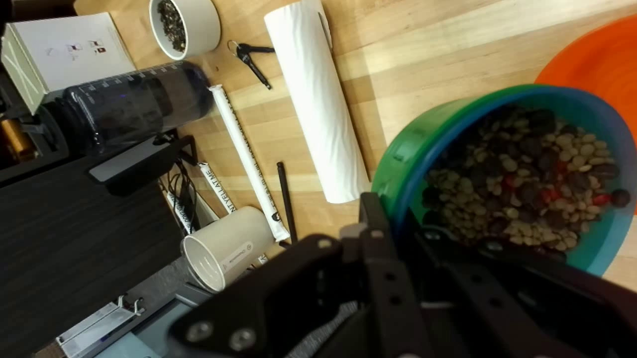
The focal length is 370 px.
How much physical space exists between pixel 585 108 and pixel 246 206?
1.732ft

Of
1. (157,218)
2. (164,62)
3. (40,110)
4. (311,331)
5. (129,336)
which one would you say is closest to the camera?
(311,331)

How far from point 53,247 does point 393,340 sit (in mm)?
927

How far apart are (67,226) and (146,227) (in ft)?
0.525

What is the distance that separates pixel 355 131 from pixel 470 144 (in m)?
0.238

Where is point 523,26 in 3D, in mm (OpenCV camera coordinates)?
(150, -113, 268)

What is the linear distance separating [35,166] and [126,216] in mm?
212

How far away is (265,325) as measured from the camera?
8.7 centimetres

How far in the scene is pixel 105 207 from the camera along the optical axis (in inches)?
33.49

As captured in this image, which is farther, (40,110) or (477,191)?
(40,110)

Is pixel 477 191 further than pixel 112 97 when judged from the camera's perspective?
No

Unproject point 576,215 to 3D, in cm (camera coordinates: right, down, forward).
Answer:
(12.6, 1.8, 17.9)

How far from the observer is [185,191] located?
29.27 inches

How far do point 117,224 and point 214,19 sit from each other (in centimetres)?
60.7

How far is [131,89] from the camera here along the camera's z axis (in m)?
0.475

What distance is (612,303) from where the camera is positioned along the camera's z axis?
0.093 m

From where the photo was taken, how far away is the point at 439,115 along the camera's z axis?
156mm

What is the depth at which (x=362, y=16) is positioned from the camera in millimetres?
347

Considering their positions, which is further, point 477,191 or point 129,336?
point 129,336

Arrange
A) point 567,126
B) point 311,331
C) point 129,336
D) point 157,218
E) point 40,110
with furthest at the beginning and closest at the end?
point 129,336 → point 157,218 → point 40,110 → point 567,126 → point 311,331

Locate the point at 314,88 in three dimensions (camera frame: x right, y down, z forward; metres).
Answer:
(-0.005, -0.091, 0.367)

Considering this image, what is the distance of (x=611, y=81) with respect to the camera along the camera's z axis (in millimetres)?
247

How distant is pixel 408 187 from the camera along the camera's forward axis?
0.141 m
